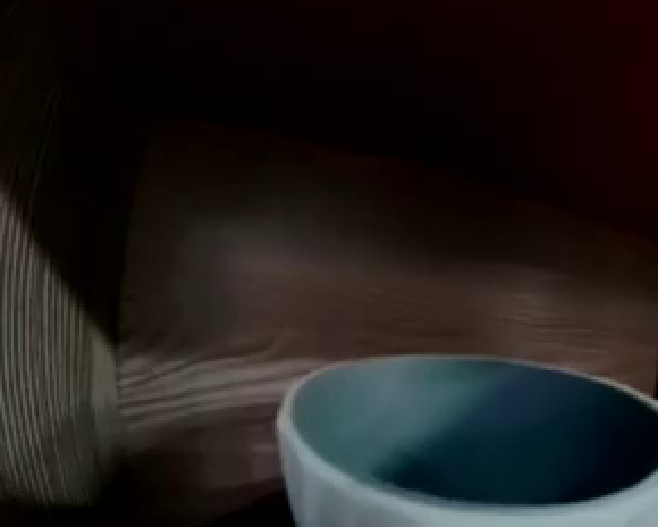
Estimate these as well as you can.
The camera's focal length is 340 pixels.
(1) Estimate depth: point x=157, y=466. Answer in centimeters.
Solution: Around 11.6 centimeters
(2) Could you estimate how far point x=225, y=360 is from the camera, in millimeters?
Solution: Around 124 millimeters
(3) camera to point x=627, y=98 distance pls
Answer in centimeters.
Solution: Around 6.2 centimeters
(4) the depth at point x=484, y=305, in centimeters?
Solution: Around 13.3 centimeters
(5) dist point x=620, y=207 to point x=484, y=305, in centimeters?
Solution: Around 8.6 centimeters
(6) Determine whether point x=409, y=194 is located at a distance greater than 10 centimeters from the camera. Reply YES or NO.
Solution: YES
